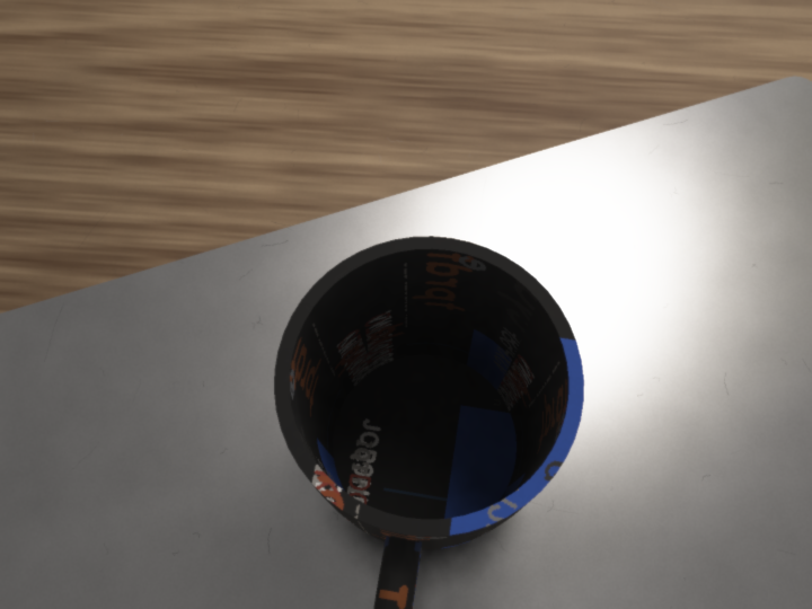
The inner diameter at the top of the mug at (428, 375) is 74 mm.
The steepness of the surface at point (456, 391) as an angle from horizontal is 0 deg.
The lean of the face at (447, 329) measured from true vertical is 3 deg.
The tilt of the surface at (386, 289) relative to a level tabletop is 89 deg.
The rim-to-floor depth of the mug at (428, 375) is 90 mm.
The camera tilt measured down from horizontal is 69 deg.
